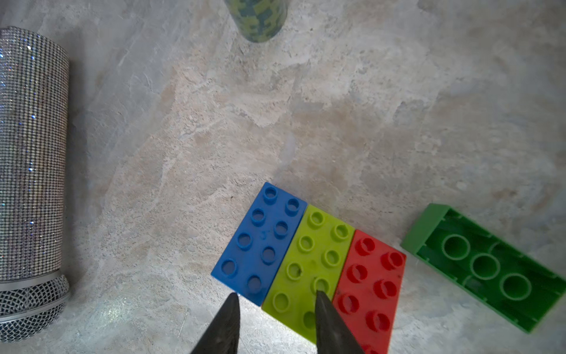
Input: What move in the gripper's own frame would carry the fingertips to the upturned dark green brick @ x=483, y=267?
Output: Right by 10.7 cm, up by 0.8 cm, forward by 1.2 cm.
Input: need to line up on the joined block @ x=305, y=270, how much each way
Output: Right by 1.6 cm, up by 0.2 cm.
Input: Depth estimate for the joined block @ x=305, y=270, please.
Output: 10.7 cm.
